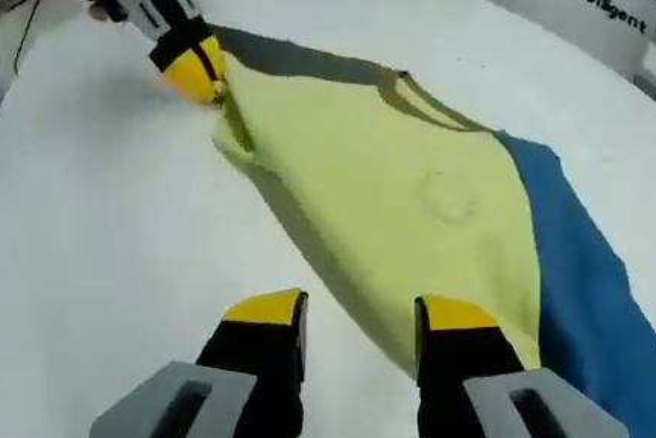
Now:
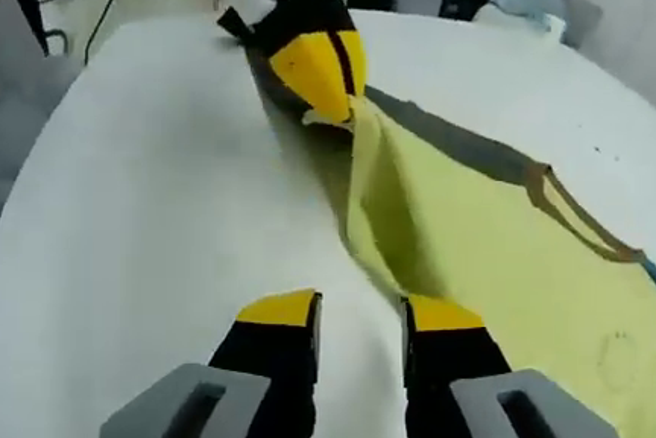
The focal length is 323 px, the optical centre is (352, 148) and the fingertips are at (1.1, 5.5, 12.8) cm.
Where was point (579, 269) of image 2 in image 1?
[427, 146]
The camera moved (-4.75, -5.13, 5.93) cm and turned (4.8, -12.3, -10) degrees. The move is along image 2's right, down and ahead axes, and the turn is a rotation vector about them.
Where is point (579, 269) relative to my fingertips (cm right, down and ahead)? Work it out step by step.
In image 1: (427, 146)
Lens distortion: too large to triangulate
Estimated depth: about 16.2 cm
Right of the camera: about 14.9 cm
Down from the camera: about 8.0 cm
From the fingertips = (right, down, depth) - fingertips = (14.9, 8.0, 16.2) - (1.1, 5.5, 12.8) = (13.8, 2.5, 3.4) cm
Between the fingers? no
